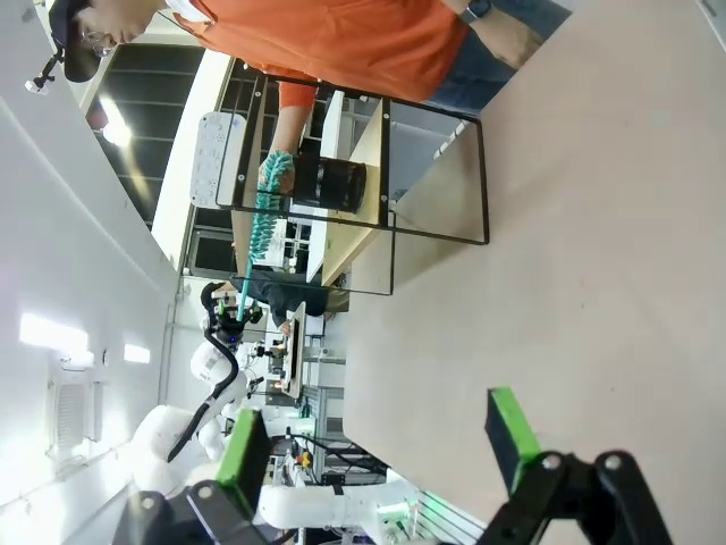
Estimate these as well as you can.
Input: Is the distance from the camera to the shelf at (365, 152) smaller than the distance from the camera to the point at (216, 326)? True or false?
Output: true
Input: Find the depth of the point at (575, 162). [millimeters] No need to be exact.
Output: It's about 379 millimeters away.
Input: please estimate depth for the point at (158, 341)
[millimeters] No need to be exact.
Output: 4862 millimeters or so.
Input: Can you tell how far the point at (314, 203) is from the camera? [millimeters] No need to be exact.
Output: Close to 579 millimeters.
